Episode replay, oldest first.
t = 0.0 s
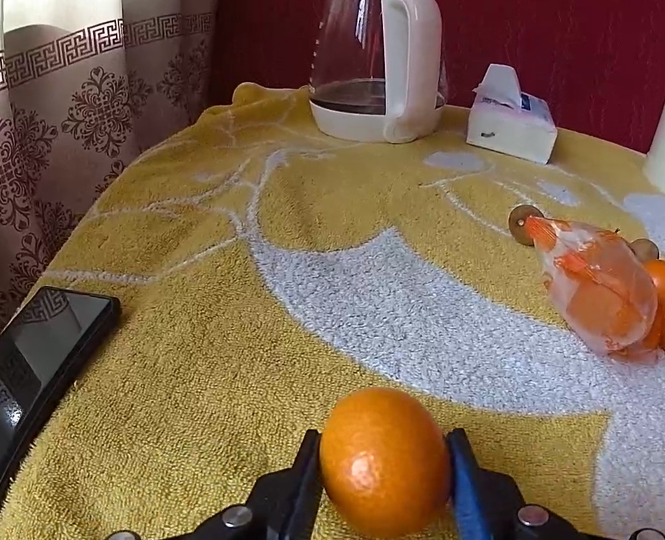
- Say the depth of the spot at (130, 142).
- 573 mm.
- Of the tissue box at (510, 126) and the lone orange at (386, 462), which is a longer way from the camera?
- The tissue box.
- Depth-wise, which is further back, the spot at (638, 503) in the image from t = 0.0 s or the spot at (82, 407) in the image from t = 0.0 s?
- The spot at (82, 407) in the image from t = 0.0 s.
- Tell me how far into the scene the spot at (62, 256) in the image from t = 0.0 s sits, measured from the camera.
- 237 mm.
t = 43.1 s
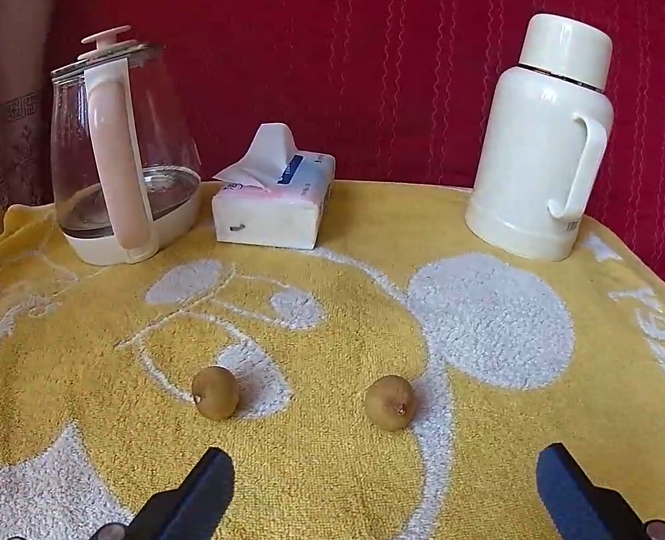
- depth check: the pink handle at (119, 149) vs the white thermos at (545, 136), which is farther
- The white thermos.
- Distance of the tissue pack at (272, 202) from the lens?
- 325 mm.
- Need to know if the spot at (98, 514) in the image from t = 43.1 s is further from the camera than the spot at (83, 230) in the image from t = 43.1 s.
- No.
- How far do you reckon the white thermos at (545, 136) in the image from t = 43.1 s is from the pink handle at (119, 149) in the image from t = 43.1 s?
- 334 mm.
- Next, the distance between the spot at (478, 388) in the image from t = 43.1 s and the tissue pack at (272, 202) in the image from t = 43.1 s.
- 214 mm.
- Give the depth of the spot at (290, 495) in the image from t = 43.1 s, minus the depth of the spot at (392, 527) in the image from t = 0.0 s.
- 76 mm.
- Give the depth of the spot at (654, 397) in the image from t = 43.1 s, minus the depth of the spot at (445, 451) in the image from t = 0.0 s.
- 109 mm.
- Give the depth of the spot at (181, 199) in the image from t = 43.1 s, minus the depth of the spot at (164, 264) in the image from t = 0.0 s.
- 112 mm.
